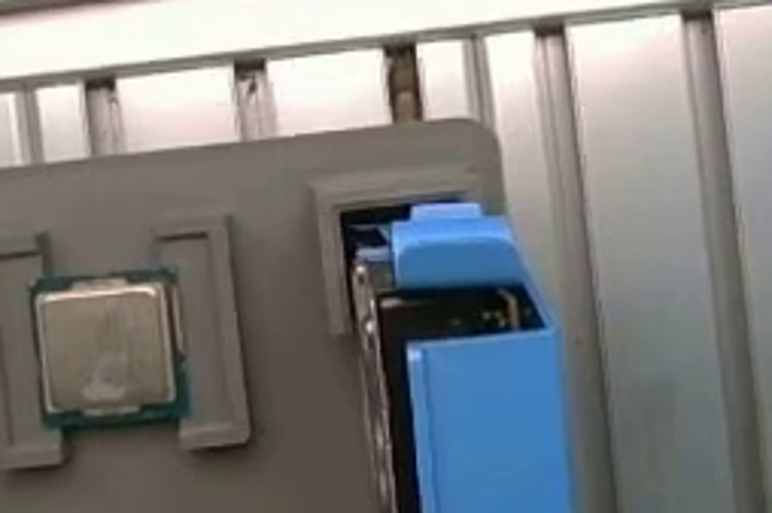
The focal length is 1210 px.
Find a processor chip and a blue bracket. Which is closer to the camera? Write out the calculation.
Processor chip: at (110, 344), depth ~ 29.9 cm
Blue bracket: at (490, 396), depth ~ 16.1 cm
Depths: 16.1 < 29.9
Closer to the camera: blue bracket
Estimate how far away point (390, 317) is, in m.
0.167
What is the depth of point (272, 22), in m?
0.321
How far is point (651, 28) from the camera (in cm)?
32.3
